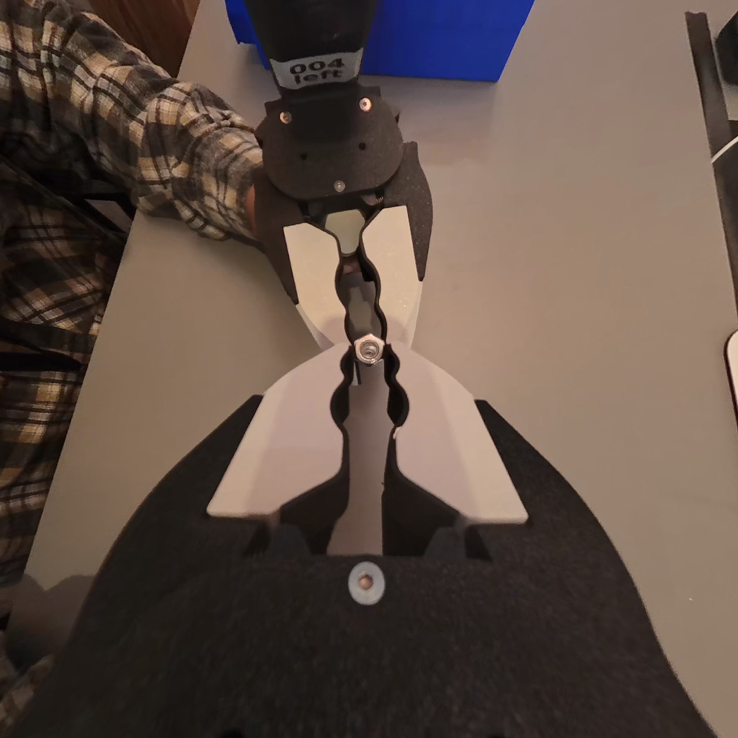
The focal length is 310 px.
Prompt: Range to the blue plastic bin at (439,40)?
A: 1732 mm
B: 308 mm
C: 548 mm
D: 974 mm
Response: B

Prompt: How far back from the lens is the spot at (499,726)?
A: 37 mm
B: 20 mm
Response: A

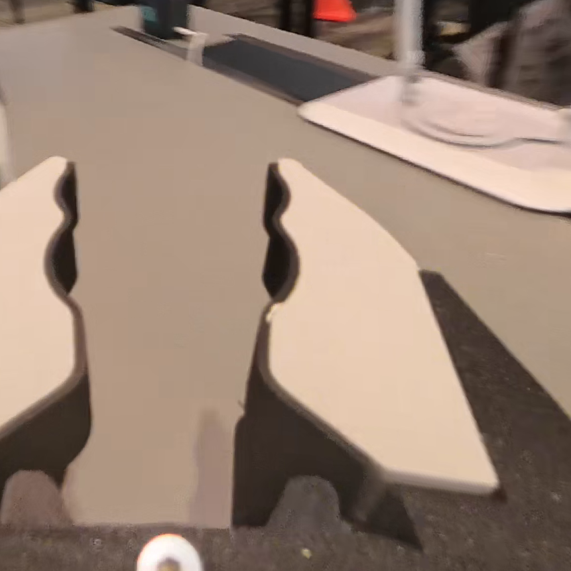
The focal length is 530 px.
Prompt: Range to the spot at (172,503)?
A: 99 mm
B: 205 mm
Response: B

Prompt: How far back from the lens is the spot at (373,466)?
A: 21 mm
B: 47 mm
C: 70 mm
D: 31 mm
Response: C

